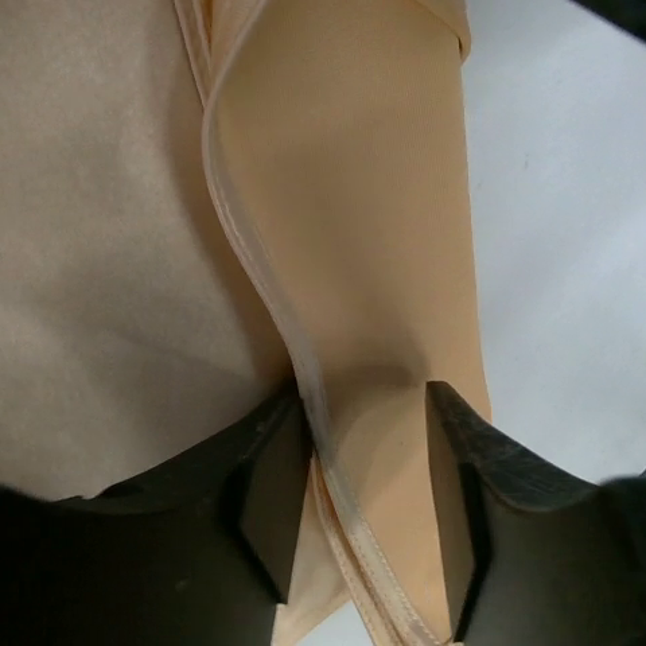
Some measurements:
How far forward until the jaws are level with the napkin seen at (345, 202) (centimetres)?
2.4 centimetres

